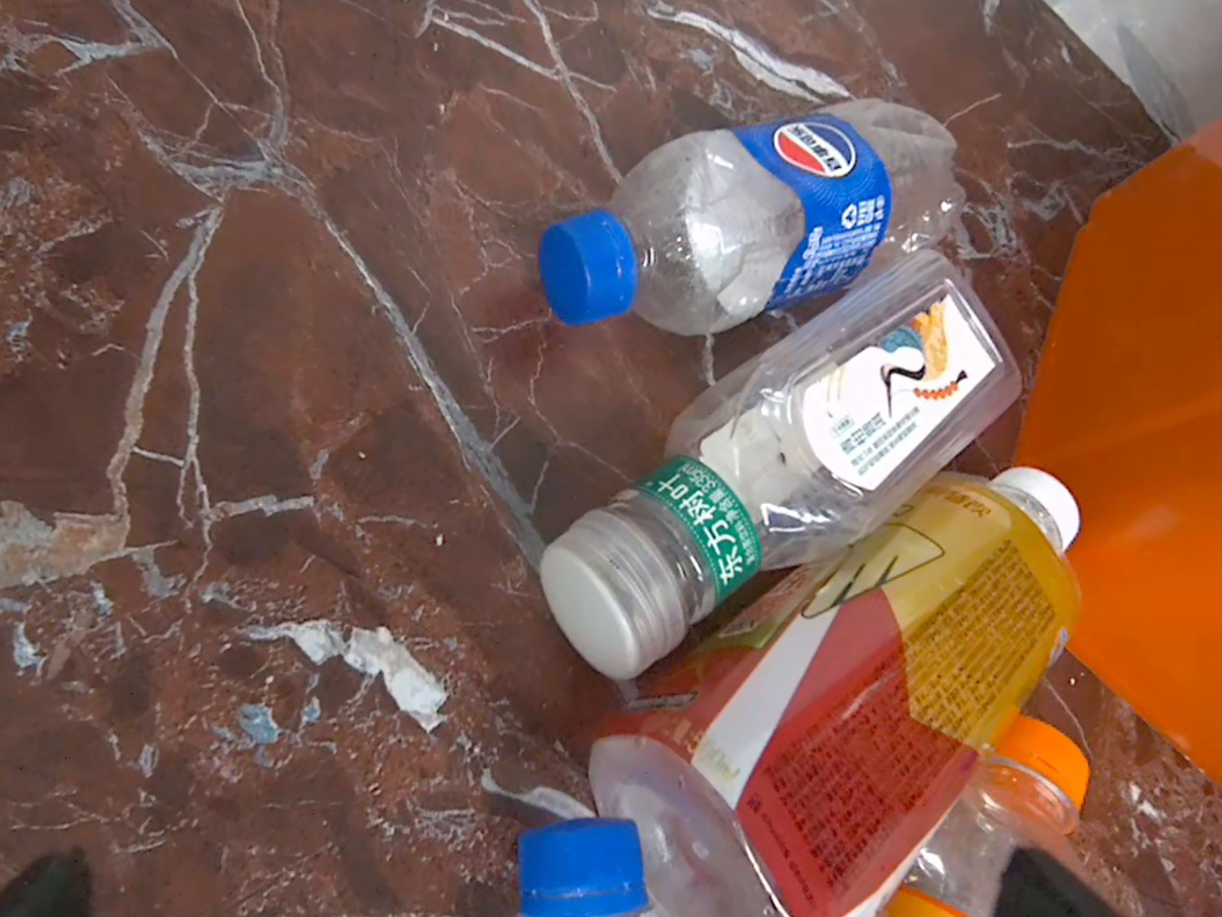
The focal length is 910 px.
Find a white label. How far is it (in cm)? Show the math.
Location: (892, 390)
Edges: (866, 347), (926, 435)
Size in pixels = √((926 - 866)² + (435 - 347)²) = 107 px
Actual size ≈ 3.0 cm
Depth = focal length · actual size / size in pixels = 910 · 3.0 / 107 = 25.5 cm
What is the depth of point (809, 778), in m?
0.21
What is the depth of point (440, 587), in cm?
25.8
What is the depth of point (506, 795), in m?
0.25
